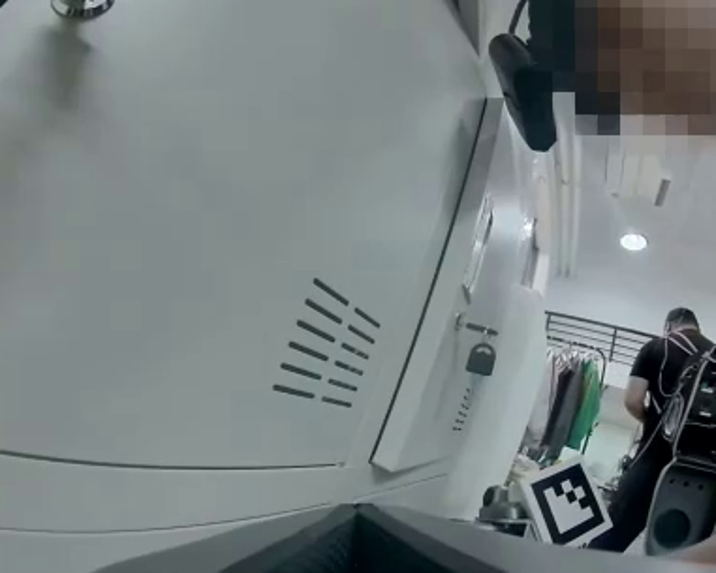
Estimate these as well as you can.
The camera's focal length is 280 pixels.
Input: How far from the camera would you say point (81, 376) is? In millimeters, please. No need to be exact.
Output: 65
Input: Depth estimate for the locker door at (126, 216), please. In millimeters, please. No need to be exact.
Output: 79
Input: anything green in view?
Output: Yes, there's a green garment on the right.
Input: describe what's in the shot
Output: A pale metal locker-like front with vent slots fills most of the view, with a person in dark clothes, hanging clothes and a black-and-white square marker in the background at right.
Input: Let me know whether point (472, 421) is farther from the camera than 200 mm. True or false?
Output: True
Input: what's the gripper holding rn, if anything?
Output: I can't see it holding anything.
